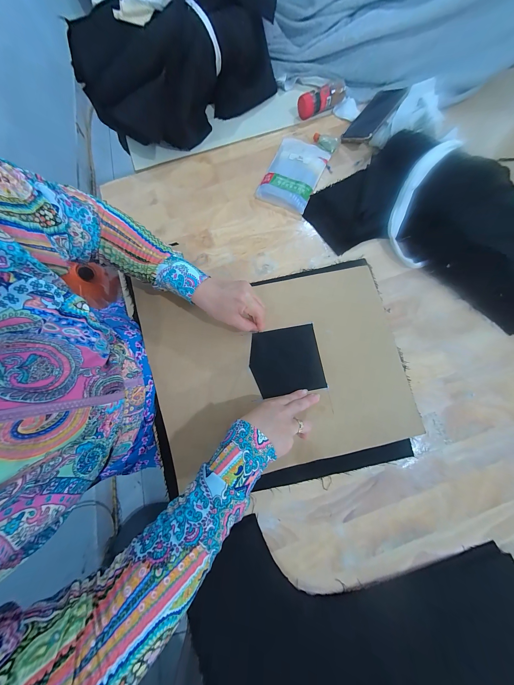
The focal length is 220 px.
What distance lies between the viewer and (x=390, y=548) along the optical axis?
0.328 metres

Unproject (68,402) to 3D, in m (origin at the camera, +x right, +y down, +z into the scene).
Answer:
(-0.174, 0.055, 0.200)

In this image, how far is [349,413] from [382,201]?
1.306 ft

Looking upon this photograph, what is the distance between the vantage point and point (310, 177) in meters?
0.464

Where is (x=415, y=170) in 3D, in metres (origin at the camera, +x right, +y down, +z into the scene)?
(0.289, -0.315, 0.396)

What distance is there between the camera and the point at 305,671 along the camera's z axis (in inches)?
12.87

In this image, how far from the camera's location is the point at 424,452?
357 mm

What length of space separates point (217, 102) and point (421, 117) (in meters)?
0.457

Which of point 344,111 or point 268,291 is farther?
point 344,111

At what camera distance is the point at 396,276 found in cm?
42.7

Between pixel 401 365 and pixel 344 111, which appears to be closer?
pixel 401 365

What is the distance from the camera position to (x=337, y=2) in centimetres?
47.1

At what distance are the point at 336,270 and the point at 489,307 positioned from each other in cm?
27.4

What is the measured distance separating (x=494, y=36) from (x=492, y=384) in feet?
2.406

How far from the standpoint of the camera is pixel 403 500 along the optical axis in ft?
1.118

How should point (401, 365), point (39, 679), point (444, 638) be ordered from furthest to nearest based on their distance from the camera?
point (444, 638) → point (401, 365) → point (39, 679)

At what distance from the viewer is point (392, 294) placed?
16.41 inches

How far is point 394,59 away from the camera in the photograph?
499 mm

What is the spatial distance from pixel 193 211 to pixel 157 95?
0.735ft

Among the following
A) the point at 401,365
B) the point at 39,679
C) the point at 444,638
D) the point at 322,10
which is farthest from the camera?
the point at 322,10

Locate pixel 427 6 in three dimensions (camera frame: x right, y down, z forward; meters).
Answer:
(0.351, -0.694, 0.448)

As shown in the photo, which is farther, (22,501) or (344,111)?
(344,111)

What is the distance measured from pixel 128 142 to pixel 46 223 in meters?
0.477
